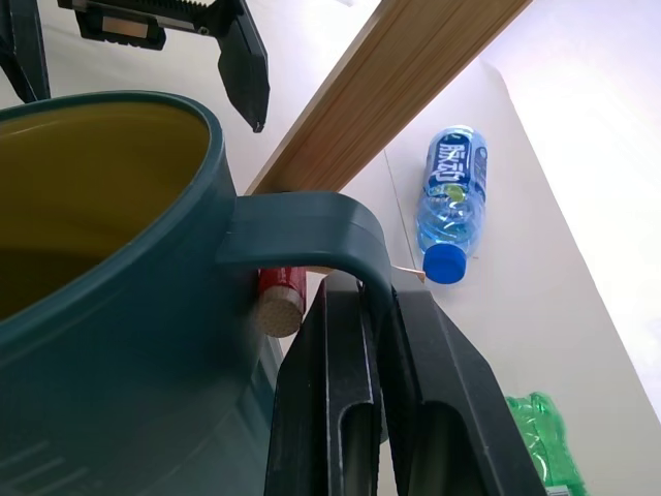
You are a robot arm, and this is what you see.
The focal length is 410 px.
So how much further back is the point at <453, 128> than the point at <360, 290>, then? My estimate is 0.386 m.
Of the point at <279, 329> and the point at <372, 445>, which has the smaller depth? The point at <372, 445> is the nearer one.
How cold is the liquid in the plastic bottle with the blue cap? Can't tell from a photo
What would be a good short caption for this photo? A black gripper at the handle of a dark teal container with a yellow inside, near a wooden bar and a water bottle.
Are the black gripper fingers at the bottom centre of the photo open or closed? Closed, or nearly so
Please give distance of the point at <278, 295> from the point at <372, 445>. Just about 0.037 m.
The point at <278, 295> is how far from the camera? It's roughly 0.088 m from the lens.
